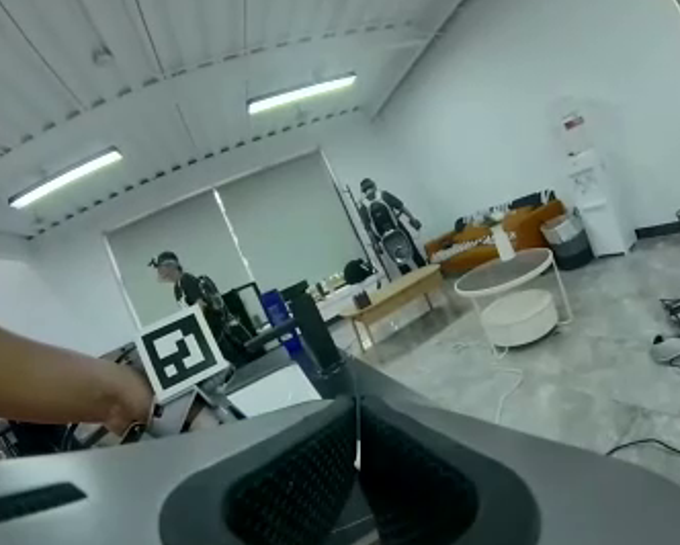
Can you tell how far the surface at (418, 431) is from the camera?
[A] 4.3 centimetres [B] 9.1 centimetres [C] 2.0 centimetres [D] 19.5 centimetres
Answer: B
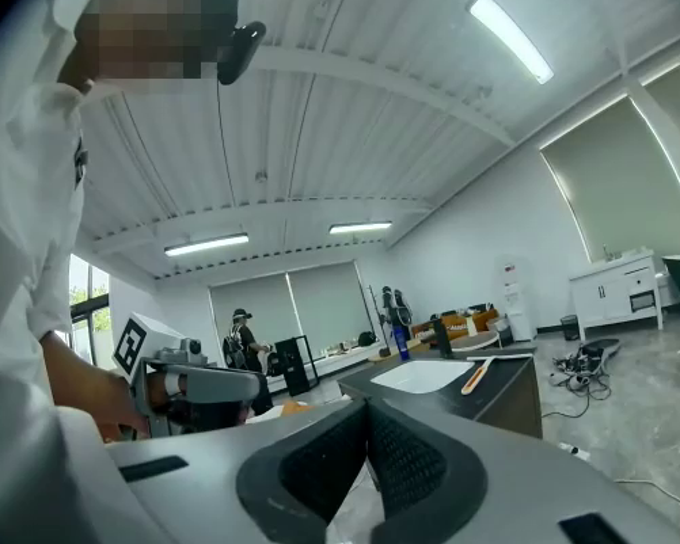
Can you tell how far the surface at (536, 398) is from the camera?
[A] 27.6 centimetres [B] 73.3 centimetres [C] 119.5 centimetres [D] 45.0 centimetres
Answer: D
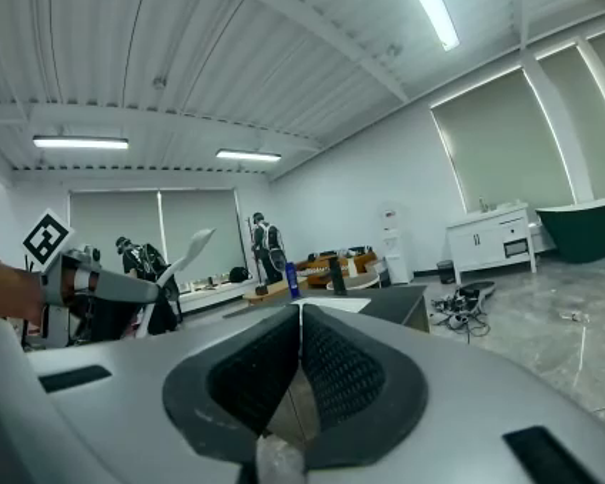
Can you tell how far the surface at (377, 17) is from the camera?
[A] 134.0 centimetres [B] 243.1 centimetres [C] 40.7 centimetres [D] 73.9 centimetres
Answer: A
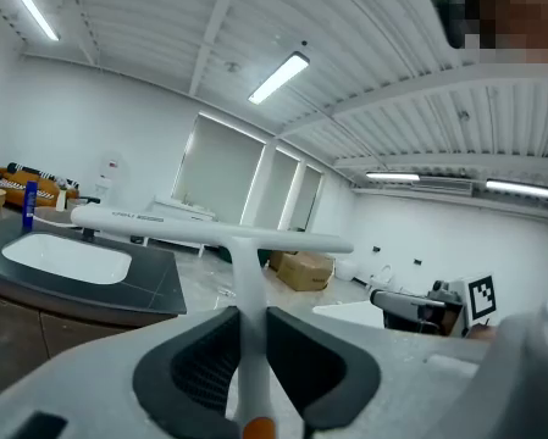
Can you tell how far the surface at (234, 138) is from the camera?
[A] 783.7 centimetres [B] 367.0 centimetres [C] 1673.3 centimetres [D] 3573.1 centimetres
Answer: B
